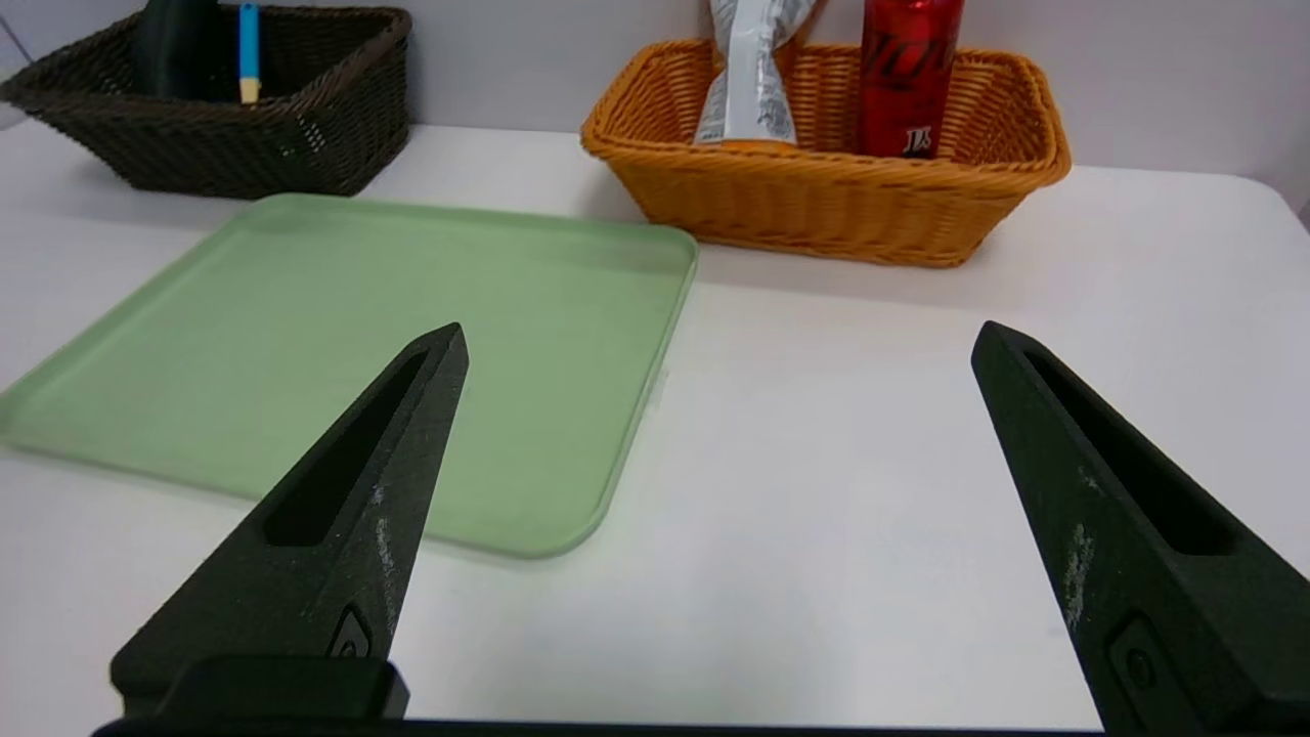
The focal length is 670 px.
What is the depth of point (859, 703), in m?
0.26
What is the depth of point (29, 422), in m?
0.38
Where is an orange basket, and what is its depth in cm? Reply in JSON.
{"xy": [816, 201], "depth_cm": 40.5}
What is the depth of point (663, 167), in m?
0.40
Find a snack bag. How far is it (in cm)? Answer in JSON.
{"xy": [743, 80], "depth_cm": 43.5}
